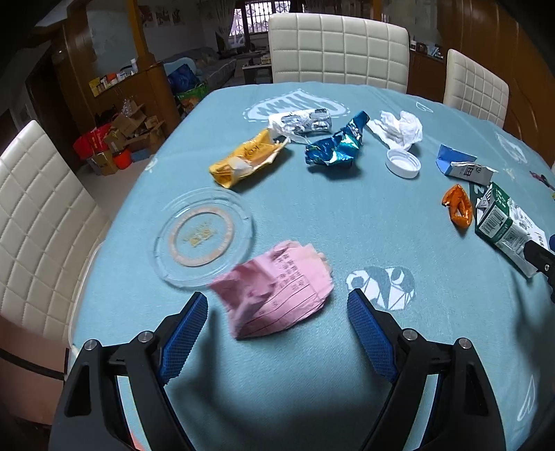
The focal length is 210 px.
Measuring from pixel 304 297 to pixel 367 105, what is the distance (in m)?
0.350

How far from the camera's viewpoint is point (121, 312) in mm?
128

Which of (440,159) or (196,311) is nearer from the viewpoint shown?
(196,311)

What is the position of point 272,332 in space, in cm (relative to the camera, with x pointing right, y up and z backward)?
(-0.3, -5.8, -11.7)

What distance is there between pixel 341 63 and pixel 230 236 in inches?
22.50

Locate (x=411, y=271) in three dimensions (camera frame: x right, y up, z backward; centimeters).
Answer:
(9.6, -2.6, -13.1)

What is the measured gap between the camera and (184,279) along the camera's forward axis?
0.466 feet

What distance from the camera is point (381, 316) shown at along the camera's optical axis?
83 mm

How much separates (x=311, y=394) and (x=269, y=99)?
0.413 meters

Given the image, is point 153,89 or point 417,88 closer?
point 417,88

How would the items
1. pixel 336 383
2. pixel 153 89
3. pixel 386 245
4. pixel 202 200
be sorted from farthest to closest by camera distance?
pixel 153 89 → pixel 202 200 → pixel 386 245 → pixel 336 383

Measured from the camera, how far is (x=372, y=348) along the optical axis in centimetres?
7.8

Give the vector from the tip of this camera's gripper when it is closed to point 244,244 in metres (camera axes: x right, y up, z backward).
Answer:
(-0.024, 0.028, -0.025)

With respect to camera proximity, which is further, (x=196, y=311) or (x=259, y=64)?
(x=259, y=64)

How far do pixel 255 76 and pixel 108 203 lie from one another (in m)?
2.488

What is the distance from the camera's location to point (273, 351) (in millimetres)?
111

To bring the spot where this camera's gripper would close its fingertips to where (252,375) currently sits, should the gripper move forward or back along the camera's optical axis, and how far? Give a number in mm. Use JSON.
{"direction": "back", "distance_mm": 27}

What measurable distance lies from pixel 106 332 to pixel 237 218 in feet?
0.493

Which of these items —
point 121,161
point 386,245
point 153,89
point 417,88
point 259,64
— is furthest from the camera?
point 259,64

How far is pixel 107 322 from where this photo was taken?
12.2 centimetres

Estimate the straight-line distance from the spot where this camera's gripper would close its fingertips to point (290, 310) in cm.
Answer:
1.9

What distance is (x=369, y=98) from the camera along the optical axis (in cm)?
32.5

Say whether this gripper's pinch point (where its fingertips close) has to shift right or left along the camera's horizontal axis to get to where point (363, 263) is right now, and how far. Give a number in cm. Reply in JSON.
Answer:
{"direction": "right", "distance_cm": 6.0}

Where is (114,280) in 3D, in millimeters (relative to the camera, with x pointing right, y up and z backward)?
(-144, -40, -144)

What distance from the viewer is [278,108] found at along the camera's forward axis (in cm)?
29.6

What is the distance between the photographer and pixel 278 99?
1.065 ft

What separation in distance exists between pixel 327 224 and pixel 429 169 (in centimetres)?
16.0
